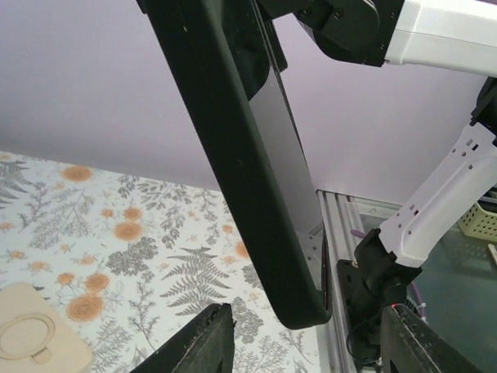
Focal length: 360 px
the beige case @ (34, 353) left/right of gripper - left
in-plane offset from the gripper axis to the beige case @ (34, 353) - left 30.1 cm; down 25.1 cm
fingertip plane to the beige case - 20.2 cm
